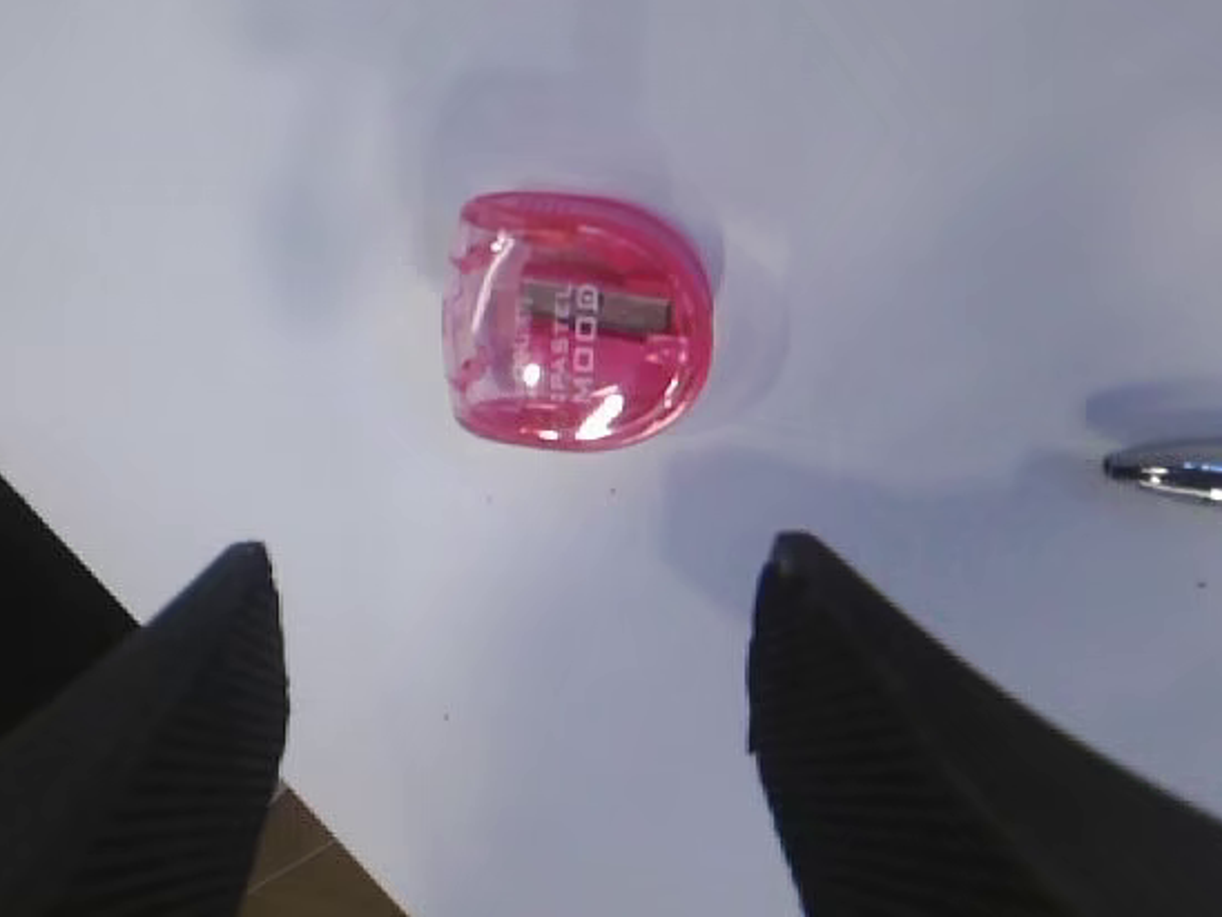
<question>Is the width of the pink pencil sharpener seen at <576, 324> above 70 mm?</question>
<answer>no</answer>
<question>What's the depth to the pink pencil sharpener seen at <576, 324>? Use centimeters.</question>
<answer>Approximately 16.1 cm.</answer>
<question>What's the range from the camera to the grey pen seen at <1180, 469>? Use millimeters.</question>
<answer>160 mm, roughly.</answer>
